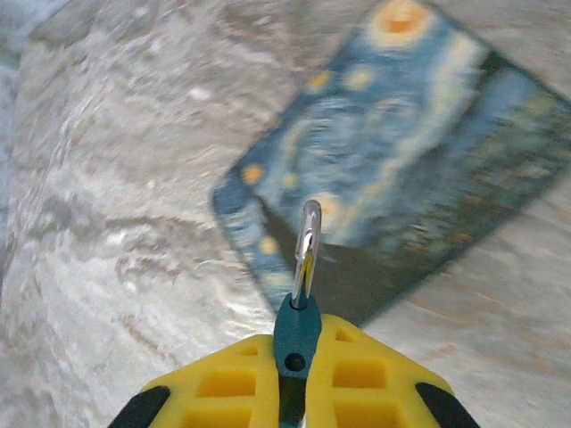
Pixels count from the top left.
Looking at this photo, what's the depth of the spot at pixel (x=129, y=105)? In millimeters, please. 430 millimeters.
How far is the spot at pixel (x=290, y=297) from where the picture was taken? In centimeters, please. 9.0 centimeters.
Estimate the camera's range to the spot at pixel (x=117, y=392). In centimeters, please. 37.8 centimeters.
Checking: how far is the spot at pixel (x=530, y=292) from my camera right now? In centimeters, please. 20.2 centimeters.
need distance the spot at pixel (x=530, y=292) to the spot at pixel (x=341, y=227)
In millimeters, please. 121 millimeters.
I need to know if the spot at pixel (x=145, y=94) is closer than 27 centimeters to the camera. No.
